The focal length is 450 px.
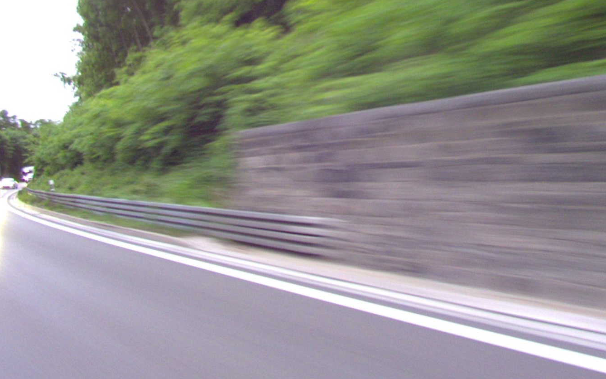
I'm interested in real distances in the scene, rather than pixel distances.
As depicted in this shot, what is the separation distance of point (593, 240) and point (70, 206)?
73.0 feet

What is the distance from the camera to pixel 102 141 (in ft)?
92.7

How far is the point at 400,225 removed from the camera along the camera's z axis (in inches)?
266

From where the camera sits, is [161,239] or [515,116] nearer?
[515,116]

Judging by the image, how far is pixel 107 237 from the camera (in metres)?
13.6

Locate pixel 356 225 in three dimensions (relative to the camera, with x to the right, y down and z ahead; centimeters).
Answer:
(90, 58, 743)

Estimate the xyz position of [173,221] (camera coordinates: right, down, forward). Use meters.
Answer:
(-3.56, 0.87, 12.95)

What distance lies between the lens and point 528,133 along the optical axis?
5.38 m

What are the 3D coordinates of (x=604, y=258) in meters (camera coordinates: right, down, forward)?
(3.30, 0.73, 4.67)

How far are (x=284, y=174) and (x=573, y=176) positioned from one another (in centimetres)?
543

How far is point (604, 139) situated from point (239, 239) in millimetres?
7379

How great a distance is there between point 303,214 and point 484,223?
12.0 ft

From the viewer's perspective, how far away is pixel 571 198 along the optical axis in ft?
16.2

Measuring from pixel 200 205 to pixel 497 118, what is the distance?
8520 mm

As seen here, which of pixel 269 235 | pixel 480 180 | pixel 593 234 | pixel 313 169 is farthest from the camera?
pixel 269 235

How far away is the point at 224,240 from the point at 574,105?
7887 mm

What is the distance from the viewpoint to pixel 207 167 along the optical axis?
56.4ft

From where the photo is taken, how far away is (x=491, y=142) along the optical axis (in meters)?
5.68

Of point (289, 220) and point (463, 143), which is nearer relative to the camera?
point (463, 143)

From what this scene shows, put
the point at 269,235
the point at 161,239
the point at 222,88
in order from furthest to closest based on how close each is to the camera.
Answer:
the point at 222,88 > the point at 161,239 > the point at 269,235

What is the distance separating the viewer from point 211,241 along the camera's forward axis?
1089 centimetres

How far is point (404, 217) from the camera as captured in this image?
680 centimetres

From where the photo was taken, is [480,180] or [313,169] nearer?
[480,180]
